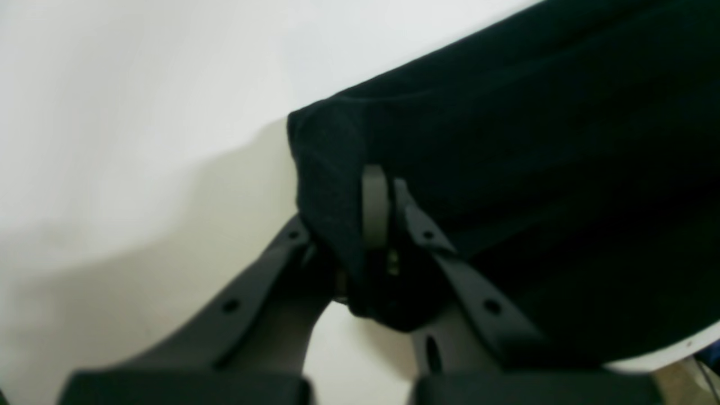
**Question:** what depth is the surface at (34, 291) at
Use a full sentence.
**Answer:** The depth of the surface at (34, 291) is 201 mm.

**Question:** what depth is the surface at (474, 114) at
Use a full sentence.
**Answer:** The depth of the surface at (474, 114) is 140 mm.

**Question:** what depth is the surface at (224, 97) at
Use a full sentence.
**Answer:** The depth of the surface at (224, 97) is 157 mm.

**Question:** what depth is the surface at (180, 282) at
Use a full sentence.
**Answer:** The depth of the surface at (180, 282) is 183 mm.

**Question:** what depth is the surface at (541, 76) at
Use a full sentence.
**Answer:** The depth of the surface at (541, 76) is 139 mm.

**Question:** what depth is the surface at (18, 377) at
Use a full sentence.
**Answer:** The depth of the surface at (18, 377) is 221 mm.

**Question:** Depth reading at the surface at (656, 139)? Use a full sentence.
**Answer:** The depth of the surface at (656, 139) is 140 mm.

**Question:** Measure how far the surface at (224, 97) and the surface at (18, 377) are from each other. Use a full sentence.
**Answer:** A straight line from the surface at (224, 97) to the surface at (18, 377) would be 271 mm long.

